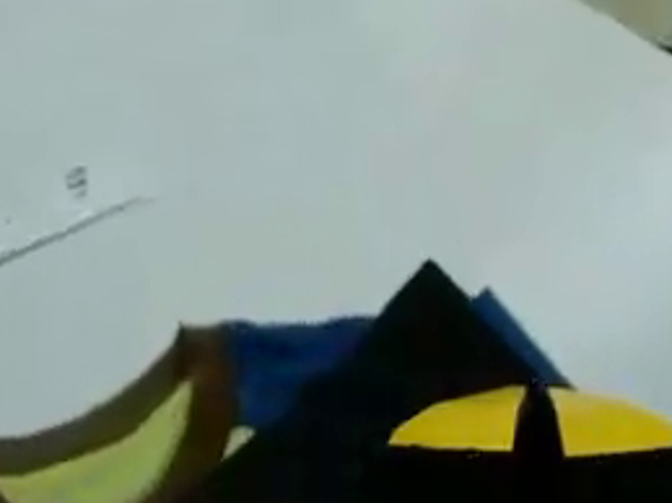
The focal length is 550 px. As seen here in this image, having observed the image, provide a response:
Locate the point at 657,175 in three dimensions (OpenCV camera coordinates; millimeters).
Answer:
(193, -44, 291)

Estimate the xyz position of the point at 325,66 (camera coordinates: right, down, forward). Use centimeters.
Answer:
(-1.1, -12.4, 36.5)

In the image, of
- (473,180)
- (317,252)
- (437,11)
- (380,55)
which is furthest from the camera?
(437,11)

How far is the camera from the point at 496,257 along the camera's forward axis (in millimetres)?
255

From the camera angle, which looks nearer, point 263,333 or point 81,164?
point 263,333

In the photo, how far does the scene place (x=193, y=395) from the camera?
207mm

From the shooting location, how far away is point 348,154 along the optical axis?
0.998 ft

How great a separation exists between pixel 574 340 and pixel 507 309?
1.30 inches

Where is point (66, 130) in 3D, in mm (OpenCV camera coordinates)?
(-179, -65, 320)

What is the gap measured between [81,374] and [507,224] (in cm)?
21.6

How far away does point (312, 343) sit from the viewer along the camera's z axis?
0.733 feet

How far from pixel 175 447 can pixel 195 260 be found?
0.301 feet

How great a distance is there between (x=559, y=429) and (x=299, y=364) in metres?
0.135

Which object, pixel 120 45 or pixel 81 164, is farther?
pixel 120 45

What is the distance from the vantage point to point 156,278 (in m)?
0.249

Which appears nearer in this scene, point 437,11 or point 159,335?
point 159,335

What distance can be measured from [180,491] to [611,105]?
0.352 metres

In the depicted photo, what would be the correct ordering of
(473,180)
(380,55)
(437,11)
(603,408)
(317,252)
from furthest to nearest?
(437,11) → (380,55) → (473,180) → (317,252) → (603,408)

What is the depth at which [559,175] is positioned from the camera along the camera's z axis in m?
0.292

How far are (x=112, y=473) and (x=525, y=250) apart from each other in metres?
0.212

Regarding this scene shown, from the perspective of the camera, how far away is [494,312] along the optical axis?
219 millimetres

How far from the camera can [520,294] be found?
24.0cm

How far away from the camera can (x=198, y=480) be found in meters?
0.185
